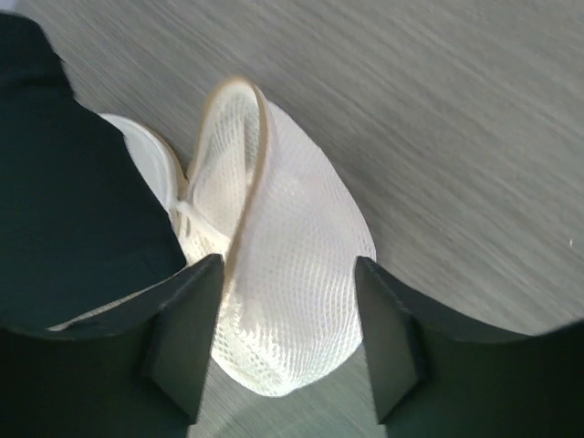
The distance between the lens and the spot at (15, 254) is 153 mm.
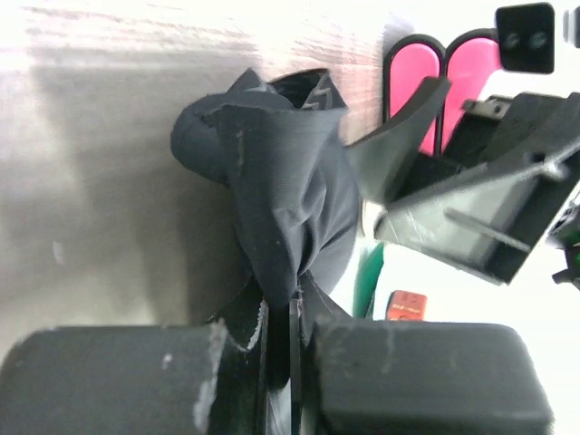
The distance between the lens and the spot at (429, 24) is 553 mm.
